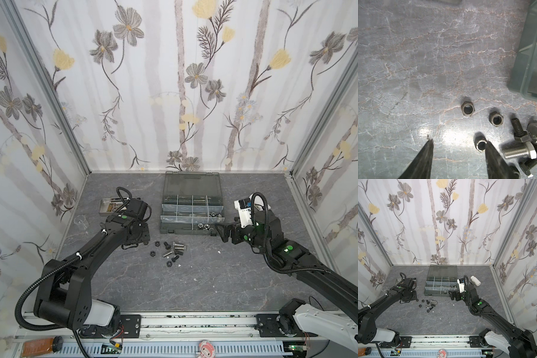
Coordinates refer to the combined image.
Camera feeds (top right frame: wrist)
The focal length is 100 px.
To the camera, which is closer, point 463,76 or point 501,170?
point 501,170

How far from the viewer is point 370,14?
164 millimetres

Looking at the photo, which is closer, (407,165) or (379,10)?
(379,10)

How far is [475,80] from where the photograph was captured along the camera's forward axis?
0.543 ft

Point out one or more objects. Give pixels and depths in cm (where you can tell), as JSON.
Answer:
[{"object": "black nut", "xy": [480, 146]}, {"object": "tabletop", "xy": [374, 77], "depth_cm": 17.4}, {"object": "black screw", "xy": [518, 131], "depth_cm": 15.7}]

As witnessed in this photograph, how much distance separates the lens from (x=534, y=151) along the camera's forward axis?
5.86 inches

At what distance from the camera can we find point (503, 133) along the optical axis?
0.567 feet

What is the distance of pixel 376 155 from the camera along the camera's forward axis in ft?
0.620

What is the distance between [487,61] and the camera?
0.161 meters

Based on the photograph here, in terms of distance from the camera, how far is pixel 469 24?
0.514ft

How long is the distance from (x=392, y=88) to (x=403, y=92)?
1.9 centimetres

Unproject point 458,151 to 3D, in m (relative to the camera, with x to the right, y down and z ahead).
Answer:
(0.020, 0.105, 0.181)

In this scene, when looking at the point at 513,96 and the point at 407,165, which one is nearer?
the point at 513,96

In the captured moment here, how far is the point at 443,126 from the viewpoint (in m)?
0.177

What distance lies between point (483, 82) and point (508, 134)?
102mm

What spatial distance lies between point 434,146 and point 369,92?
137 mm

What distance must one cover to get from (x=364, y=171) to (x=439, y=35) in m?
0.254

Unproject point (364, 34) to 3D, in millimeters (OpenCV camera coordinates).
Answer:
(-126, -79, 168)
